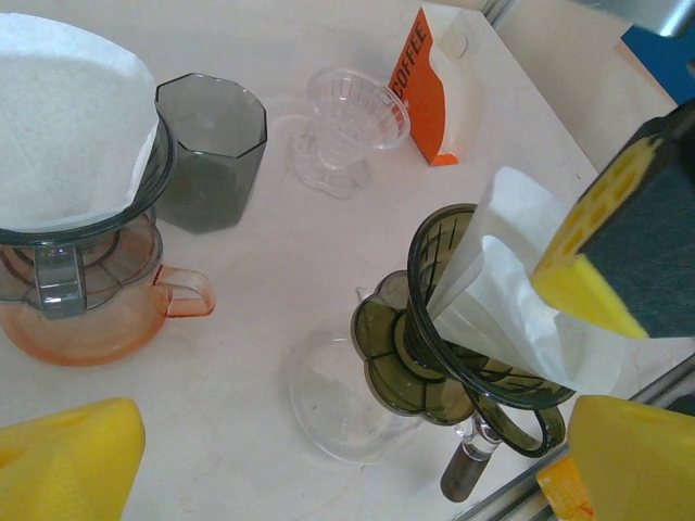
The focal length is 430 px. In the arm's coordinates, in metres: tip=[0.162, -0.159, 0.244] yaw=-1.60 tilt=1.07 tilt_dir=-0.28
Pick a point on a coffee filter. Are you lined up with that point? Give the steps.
Coffee filter: pixel (510, 293)
Where the gripper would land if lowered vertically: (207, 492)
Offset right in the picture ≈ 0.077 m
Offset up in the picture ≈ 0.057 m
Picture right, in the arm's axes = (cos(yaw), sin(yaw)) = (cos(-1.60), sin(-1.60)) = (-0.029, -1.000)
Picture up, in the arm's axes = (-sin(yaw), cos(yaw)) = (1.000, -0.029)
Move = offset right · picture right + offset up · picture up = 0.077 · (-0.029, -1.000) + 0.057 · (1.000, -0.029) = (0.055, -0.079) m
New position = tip + move = (0.162, -0.159) + (0.055, -0.079) = (0.217, -0.238) m
Length of the move = √(0.055² + (-0.079)²) = 0.096 m
Lined up (within 0.02 m)? 0.096 ≥ 0.02, so no
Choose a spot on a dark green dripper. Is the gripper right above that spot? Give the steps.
Dark green dripper: pixel (396, 353)
Where the gripper would land if lowered vertically: (207, 492)
Offset right in the picture ≈ 0.080 m
Offset up in the picture ≈ 0.066 m
Picture right, in the arm's axes = (cos(yaw), sin(yaw)) = (cos(-1.60), sin(-1.60)) = (-0.029, -1.000)
Picture up, in the arm's axes = (-sin(yaw), cos(yaw)) = (1.000, -0.029)
Move = offset right · picture right + offset up · picture up = 0.080 · (-0.029, -1.000) + 0.066 · (1.000, -0.029) = (0.064, -0.082) m
New position = tip + move = (0.162, -0.159) + (0.064, -0.082) = (0.226, -0.241) m
Length of the move = √(0.064² + (-0.082)²) = 0.104 m
Lined up (within 0.02 m)? 0.104 ≥ 0.02, so no
